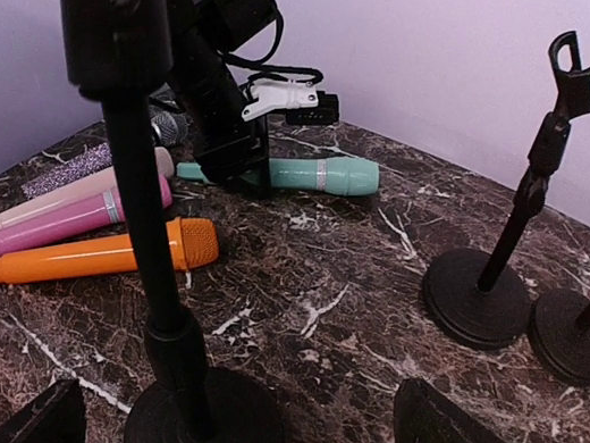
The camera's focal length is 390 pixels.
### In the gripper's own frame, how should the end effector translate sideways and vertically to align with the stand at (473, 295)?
right by 8.2 inches, down by 4.4 inches

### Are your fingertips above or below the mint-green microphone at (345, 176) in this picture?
below

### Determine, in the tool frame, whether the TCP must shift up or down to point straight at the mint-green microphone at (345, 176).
down

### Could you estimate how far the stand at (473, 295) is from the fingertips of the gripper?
roughly 11.6 inches

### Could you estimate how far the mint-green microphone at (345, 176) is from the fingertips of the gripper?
roughly 13.5 inches

